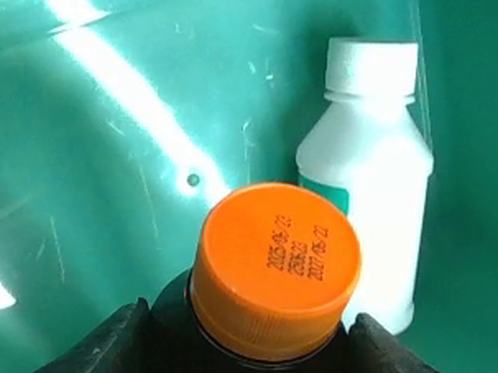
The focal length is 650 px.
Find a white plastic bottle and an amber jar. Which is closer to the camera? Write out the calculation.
White plastic bottle: pixel (364, 158), depth: about 20.3 cm
Amber jar: pixel (247, 357), depth: about 11.5 cm
Compare the depths: 11.5 < 20.3
Closer: amber jar
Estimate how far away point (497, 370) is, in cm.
21.6
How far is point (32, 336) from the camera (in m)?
0.219
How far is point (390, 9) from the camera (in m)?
0.233
